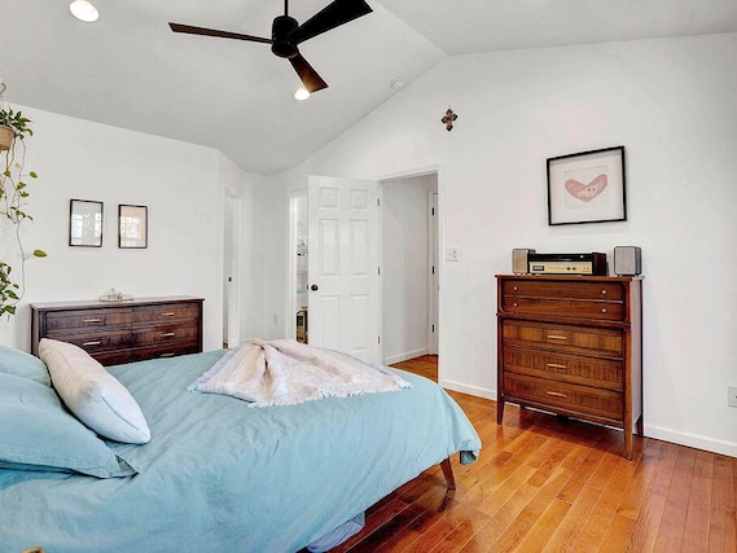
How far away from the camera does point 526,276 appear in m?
2.79

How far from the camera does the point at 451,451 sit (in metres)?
1.92

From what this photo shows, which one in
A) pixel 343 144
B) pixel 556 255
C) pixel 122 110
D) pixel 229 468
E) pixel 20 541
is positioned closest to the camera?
pixel 20 541

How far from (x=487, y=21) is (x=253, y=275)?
4022 millimetres

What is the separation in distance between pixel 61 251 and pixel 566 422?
14.0 ft

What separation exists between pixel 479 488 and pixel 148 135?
162 inches

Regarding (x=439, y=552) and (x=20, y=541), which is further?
(x=439, y=552)

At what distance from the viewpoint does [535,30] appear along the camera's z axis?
9.38ft

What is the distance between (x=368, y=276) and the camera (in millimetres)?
4367

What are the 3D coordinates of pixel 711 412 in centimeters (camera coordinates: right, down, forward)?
(212, 84, 248)

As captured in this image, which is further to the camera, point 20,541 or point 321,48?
point 321,48

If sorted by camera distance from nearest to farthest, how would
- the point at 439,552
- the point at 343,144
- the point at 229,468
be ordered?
the point at 229,468
the point at 439,552
the point at 343,144

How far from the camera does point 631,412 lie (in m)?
2.39

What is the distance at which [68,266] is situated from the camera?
11.3ft

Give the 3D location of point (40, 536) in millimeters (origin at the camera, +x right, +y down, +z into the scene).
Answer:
(-763, 606, 938)

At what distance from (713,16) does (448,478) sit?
2913mm

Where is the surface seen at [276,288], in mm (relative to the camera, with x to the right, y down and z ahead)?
(-1235, 157, 5408)

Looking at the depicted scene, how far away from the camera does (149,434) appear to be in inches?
51.0

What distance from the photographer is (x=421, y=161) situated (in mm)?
3929

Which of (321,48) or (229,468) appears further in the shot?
(321,48)

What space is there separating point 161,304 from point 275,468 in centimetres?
272

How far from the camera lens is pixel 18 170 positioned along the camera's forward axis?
3194mm

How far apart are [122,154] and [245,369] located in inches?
116
